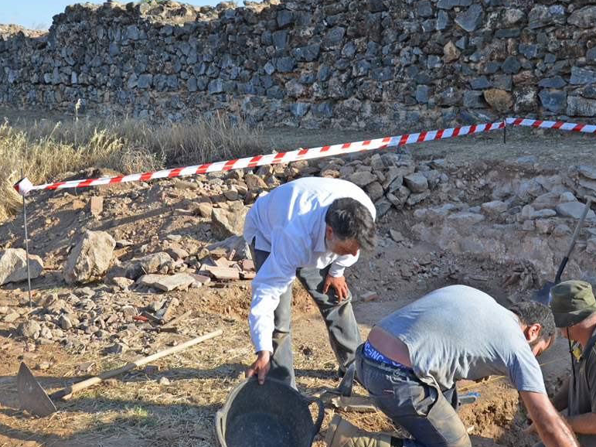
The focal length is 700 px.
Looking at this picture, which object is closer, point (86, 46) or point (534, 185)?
point (534, 185)

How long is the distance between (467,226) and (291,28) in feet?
18.2

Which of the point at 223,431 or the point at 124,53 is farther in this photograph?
the point at 124,53

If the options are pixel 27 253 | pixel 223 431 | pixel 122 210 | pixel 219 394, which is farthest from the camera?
pixel 122 210

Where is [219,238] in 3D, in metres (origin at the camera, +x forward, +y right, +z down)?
(7.65, -0.85, 0.16)

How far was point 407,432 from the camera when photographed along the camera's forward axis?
423 cm

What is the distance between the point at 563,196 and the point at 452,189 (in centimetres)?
130

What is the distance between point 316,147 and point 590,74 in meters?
3.72

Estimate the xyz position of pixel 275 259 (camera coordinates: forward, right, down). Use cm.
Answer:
(389, -12, 20)

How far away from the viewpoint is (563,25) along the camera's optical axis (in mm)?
8588

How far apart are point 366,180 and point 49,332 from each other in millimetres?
3961

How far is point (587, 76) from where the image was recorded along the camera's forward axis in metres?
8.51

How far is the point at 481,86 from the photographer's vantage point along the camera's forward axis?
31.0 ft

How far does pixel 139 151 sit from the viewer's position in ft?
33.3

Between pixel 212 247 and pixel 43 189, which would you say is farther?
pixel 43 189

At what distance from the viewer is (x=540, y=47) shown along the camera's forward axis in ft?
29.0

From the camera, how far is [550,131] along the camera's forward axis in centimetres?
883

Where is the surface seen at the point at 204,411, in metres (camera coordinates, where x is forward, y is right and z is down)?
(4.56, -0.61, 1.22)

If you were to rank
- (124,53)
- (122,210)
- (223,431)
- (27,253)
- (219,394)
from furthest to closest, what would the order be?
1. (124,53)
2. (122,210)
3. (27,253)
4. (219,394)
5. (223,431)

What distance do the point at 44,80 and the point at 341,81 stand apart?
9.33 m

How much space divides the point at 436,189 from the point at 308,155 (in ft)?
5.15

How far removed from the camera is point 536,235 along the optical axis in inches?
276

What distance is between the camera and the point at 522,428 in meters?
5.09
